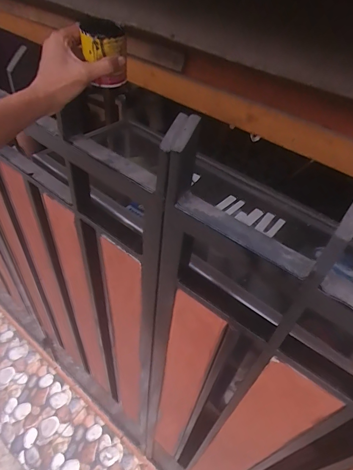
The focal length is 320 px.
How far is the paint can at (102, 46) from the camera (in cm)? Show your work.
Edges: (101, 18), (104, 88)
Physical size ≈ 9.2 cm
Size in the image = √((104 − 101)² + (88 − 18)²) = 70 px
Distance = focal length × physical size / size in the image = 320 × 9.2 / 70 = 42.1 cm
